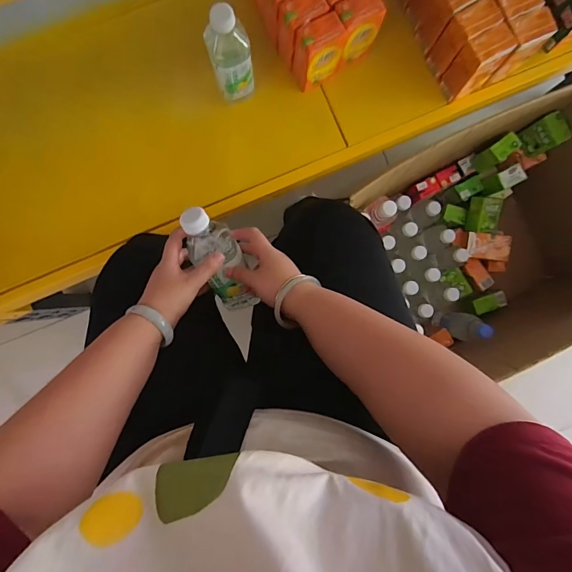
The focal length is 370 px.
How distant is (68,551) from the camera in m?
0.175

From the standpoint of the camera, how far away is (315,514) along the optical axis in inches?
7.85

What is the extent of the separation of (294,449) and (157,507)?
13.8 cm

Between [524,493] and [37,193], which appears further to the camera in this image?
[37,193]

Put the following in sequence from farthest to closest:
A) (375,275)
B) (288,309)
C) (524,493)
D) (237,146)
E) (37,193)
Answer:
(237,146)
(37,193)
(375,275)
(288,309)
(524,493)

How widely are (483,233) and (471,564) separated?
0.901 m

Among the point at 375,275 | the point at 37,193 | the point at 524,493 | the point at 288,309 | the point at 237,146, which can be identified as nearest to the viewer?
the point at 524,493

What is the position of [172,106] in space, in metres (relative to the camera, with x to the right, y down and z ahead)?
(-0.192, -0.304, 0.629)

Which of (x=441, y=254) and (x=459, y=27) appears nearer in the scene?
(x=459, y=27)

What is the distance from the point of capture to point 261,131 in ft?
2.284

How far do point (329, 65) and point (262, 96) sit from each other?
0.130 m

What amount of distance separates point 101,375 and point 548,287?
1.122m

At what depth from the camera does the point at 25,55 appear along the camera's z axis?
0.538m

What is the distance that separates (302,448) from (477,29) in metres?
0.638

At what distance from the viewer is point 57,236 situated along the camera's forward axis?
2.048 feet

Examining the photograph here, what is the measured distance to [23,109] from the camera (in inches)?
22.00

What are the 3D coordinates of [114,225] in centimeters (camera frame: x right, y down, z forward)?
(-30.0, -10.6, 64.9)

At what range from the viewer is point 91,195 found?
0.626 meters

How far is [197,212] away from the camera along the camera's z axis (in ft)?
1.394

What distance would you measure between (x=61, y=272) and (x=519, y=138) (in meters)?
1.011

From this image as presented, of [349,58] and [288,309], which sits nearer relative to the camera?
[288,309]

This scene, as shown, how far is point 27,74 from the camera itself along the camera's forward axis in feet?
1.789

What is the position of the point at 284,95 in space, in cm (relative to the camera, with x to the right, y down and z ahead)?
(-0.2, -34.5, 67.2)
